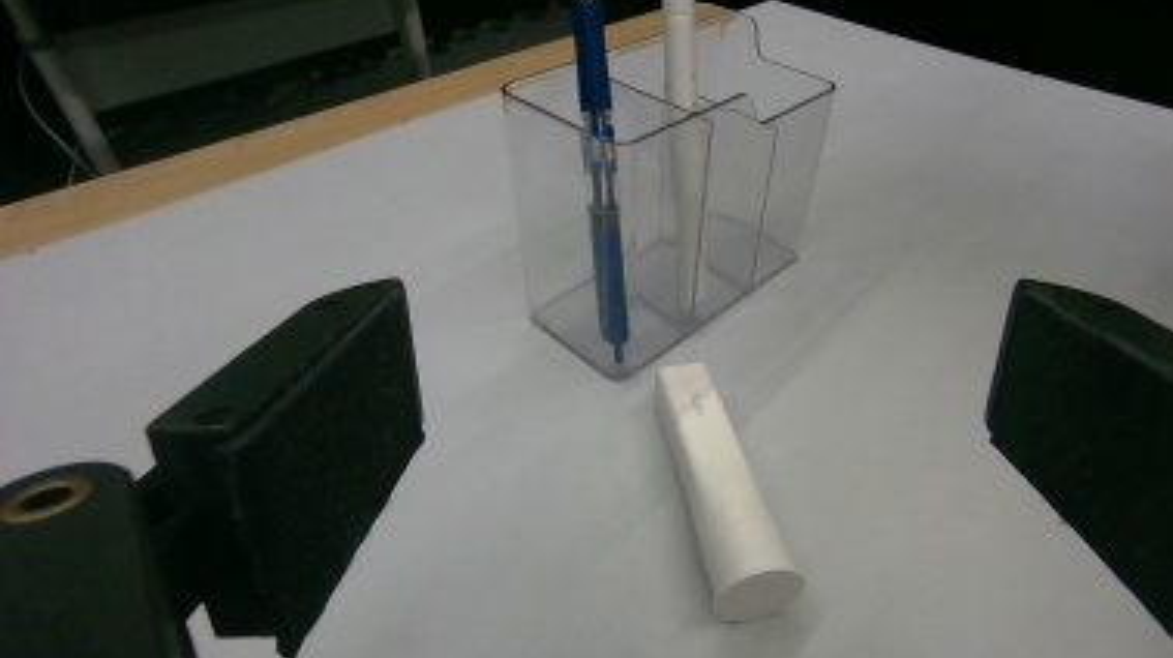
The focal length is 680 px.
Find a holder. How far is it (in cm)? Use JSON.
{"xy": [715, 162], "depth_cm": 23.7}
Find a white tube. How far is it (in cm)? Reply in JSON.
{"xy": [755, 581], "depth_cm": 18.4}
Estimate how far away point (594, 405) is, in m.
0.260
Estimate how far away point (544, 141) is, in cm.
22.1
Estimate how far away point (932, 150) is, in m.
0.425
